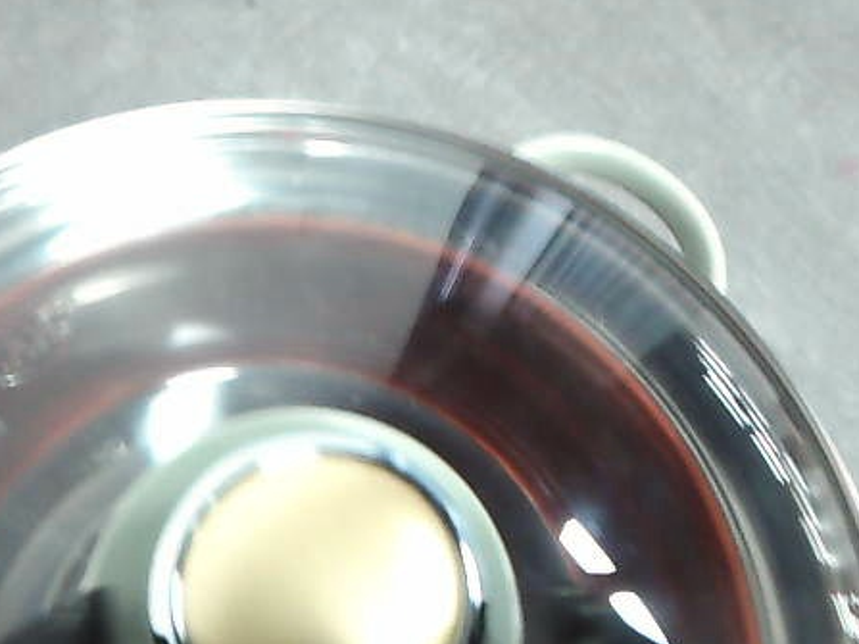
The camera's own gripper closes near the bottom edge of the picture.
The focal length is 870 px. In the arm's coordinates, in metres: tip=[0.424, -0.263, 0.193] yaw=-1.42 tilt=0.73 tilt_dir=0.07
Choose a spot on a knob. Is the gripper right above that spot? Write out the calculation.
Knob: pixel (316, 619)
Spot straight below the gripper: (328, 613)
Gap right in the image ≈ -0.002 m
Gap up in the image ≈ -0.003 m
Image right, in the arm's axes = (cos(yaw), sin(yaw)) = (cos(-1.42), sin(-1.42)) = (0.150, -0.989)
Image up, in the arm's axes = (-sin(yaw), cos(yaw)) = (0.989, 0.150)
Move = gap right × image right + gap up × image up = -0.002 × (0.150, -0.989) + (-0.003) × (0.989, 0.150) = (-0.003, 0.002) m
New position = tip + move = (0.424, -0.263) + (-0.003, 0.002) = (0.421, -0.261) m
Distance to move = √((-0.003)² + 0.002²) = 0.004 m
Lined up (within 0.02 m)? 0.004 < 0.02, so yes
